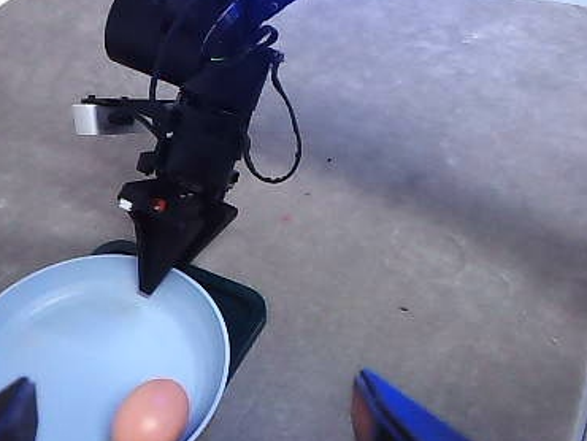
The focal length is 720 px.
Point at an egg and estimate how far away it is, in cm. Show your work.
Pixel: (151, 417)
Opposite edges: (113, 421), (186, 421)
Size in pixels = 186 − 113 = 73 px
Actual size ≈ 4.8 cm
Depth = focal length × actual size / size in pixels = 720 × 4.8 / 73 = 47.3 cm
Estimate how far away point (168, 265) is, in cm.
56.5
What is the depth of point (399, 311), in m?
0.561
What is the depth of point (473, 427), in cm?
48.4
